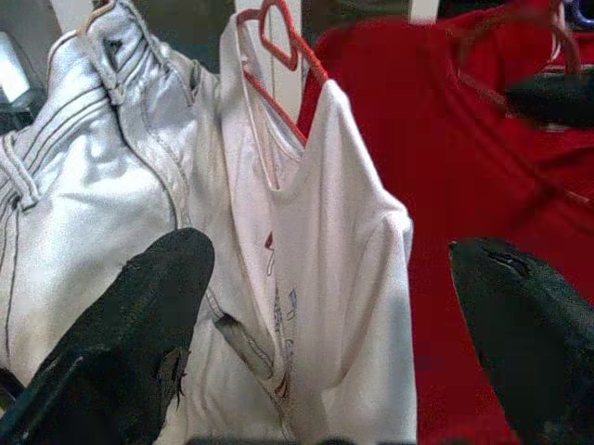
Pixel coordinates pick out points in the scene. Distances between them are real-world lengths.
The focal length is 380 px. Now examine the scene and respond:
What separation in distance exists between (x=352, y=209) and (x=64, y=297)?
0.14 metres

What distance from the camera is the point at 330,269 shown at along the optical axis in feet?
0.77

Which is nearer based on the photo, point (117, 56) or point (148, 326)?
point (148, 326)

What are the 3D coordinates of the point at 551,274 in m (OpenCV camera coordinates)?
(0.049, 0.010, 0.074)

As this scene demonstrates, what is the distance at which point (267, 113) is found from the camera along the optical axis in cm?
31.0

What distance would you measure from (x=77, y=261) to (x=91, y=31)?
11.1 cm

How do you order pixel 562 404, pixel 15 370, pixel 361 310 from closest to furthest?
pixel 562 404 → pixel 15 370 → pixel 361 310

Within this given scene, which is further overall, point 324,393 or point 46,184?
point 324,393

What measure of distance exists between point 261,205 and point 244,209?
2.1 centimetres

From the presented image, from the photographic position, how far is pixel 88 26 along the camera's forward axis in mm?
181

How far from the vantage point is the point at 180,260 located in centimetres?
8.1

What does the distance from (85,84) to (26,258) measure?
0.273 ft

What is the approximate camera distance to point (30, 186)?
0.531 feet

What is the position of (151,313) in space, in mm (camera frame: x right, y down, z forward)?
(-27, 16, 68)

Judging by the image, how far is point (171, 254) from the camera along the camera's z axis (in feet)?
0.26

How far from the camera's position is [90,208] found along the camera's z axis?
0.17 meters

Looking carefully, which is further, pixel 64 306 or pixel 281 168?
pixel 281 168

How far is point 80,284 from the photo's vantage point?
0.17 meters

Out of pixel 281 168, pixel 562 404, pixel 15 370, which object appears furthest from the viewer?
pixel 281 168

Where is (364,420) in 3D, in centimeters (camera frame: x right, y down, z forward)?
(3.3, 10.2, 19.4)

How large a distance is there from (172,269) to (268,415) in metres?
0.31

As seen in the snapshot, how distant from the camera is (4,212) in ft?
0.52

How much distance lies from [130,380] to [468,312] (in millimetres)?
77
